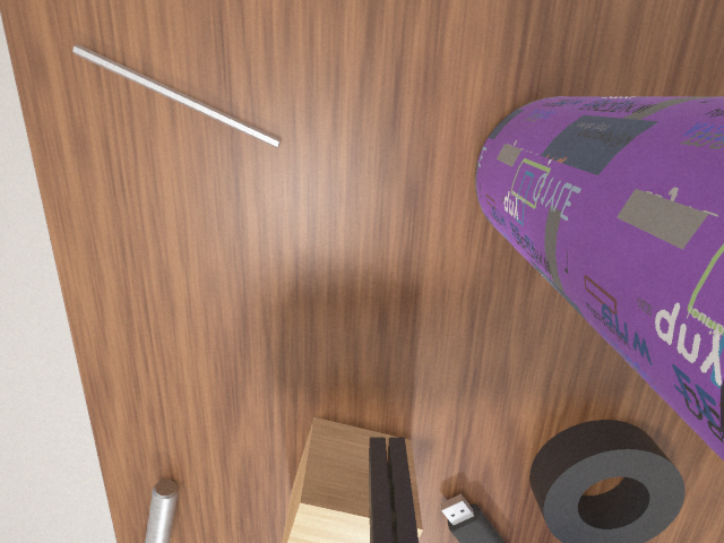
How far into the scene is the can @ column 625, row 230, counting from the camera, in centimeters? Approx. 7 cm
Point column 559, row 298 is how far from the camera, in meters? Approx. 0.19 m
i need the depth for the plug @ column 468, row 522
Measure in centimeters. Approx. 22 cm
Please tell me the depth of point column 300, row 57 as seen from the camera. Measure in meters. Approx. 0.16 m
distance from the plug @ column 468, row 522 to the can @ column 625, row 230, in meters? Approx. 0.20 m
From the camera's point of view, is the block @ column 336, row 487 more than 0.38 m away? No
